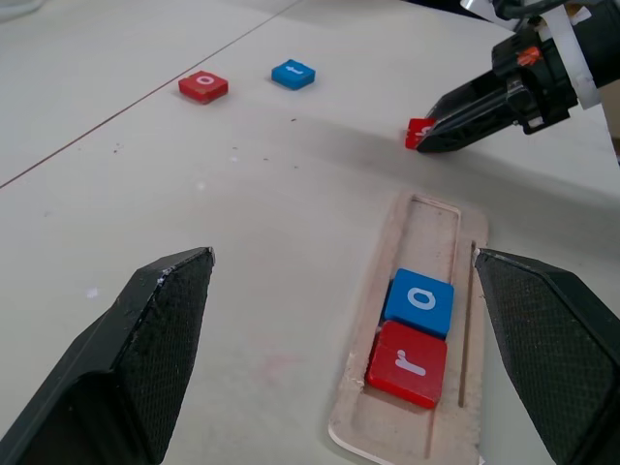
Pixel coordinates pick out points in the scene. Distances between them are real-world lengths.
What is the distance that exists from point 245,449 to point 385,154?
0.22 meters

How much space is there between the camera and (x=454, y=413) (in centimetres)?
16.2

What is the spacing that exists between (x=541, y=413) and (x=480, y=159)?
268mm

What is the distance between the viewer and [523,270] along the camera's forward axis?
0.08 m

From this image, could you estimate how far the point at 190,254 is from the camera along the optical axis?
0.09m

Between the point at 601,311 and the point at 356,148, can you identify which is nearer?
the point at 601,311

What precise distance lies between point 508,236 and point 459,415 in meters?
0.13

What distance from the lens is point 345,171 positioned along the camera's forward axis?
0.898 ft

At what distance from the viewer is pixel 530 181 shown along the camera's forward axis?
29.1cm

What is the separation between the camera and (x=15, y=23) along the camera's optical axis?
1.237 feet

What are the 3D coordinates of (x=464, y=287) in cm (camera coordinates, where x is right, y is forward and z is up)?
(8.7, 20.8, -2.8)

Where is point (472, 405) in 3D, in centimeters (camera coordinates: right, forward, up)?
(7.3, 16.6, -7.5)

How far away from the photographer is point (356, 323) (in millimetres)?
191

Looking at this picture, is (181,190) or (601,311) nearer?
(601,311)

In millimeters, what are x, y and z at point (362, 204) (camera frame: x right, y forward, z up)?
(37, 252, 20)

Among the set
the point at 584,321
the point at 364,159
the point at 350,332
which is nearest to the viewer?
the point at 584,321

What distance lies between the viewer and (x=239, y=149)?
27.9 cm

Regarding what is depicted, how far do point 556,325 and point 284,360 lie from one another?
126mm

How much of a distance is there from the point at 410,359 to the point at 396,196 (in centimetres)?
12.4

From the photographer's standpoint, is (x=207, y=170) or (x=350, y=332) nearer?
(x=350, y=332)

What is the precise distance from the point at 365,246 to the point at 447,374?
8.4 centimetres

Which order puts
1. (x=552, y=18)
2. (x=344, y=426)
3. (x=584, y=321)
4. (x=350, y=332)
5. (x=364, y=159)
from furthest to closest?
1. (x=364, y=159)
2. (x=552, y=18)
3. (x=350, y=332)
4. (x=344, y=426)
5. (x=584, y=321)

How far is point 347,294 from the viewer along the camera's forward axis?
0.663 feet
